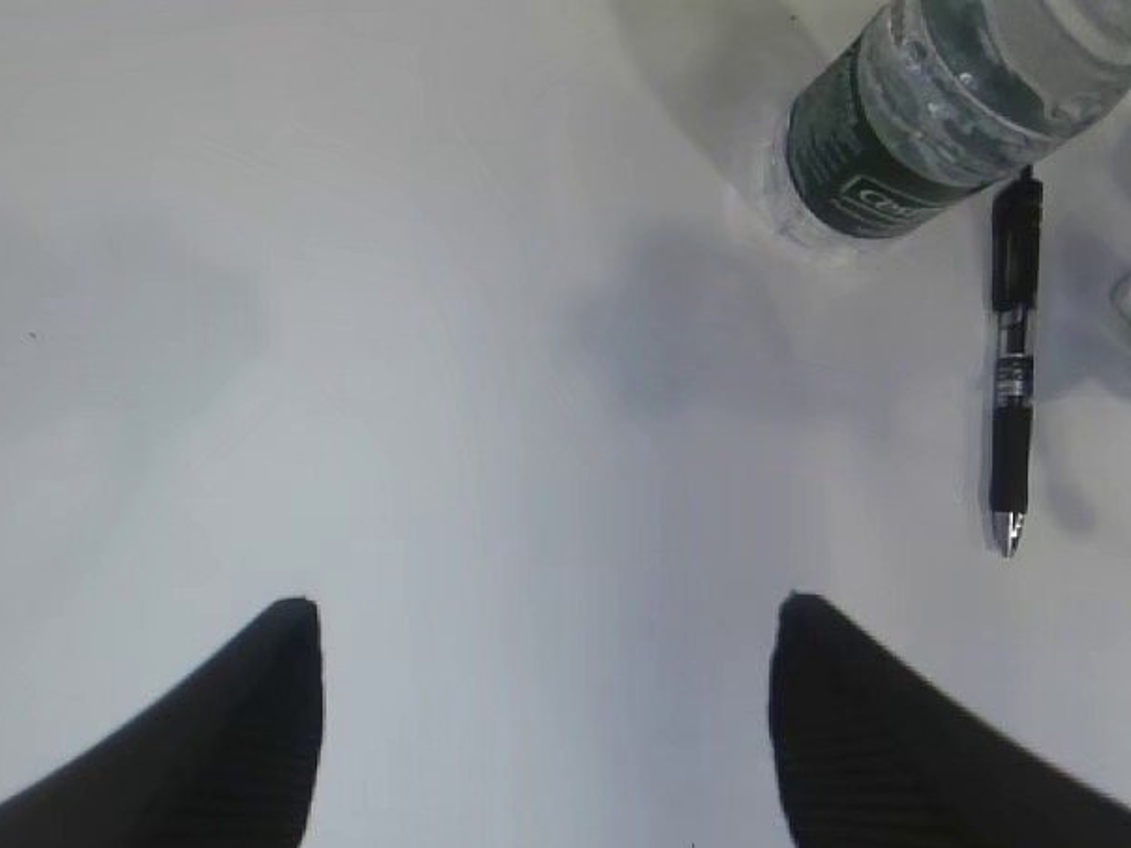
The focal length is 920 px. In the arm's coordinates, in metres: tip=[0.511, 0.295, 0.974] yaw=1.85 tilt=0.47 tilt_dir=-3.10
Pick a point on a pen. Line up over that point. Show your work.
Pen: at (1021, 205)
Where the gripper would land: (471, 560)
Gap right in the image ≈ 0.201 m
Gap up in the image ≈ 0.130 m
Image right, in the arm's axes = (cos(yaw), sin(yaw)) = (cos(1.85), sin(1.85)) = (-0.276, 0.961)
Image up, in the arm's axes = (-sin(yaw), cos(yaw)) = (-0.961, -0.276)
Move = gap right × image right + gap up × image up = 0.201 × (-0.276, 0.961) + 0.130 × (-0.961, -0.276) = (-0.180, 0.157) m
Target = tip + move = (0.511, 0.295) + (-0.180, 0.157) = (0.331, 0.452) m
Length of the move = √((-0.180)² + 0.157²) = 0.239 m
Lined up before moving (within 0.02 m)? 0.239 ≥ 0.02, so no
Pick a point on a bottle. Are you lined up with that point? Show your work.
Bottle: at (953, 94)
Where the gripper would land: (471, 560)
Gap right in the image ≈ 0.114 m
Gap up in the image ≈ 0.123 m
Image right, in the arm's axes = (cos(yaw), sin(yaw)) = (cos(1.85), sin(1.85)) = (-0.276, 0.961)
Image up, in the arm's axes = (-sin(yaw), cos(yaw)) = (-0.961, -0.276)
Move = gap right × image right + gap up × image up = 0.114 × (-0.276, 0.961) + 0.123 × (-0.961, -0.276) = (-0.150, 0.076) m
Target = tip + move = (0.511, 0.295) + (-0.150, 0.076) = (0.361, 0.371) m
Length of the move = √((-0.150)² + 0.076²) = 0.168 m
Lined up (within 0.02 m)? 0.168 ≥ 0.02, so no
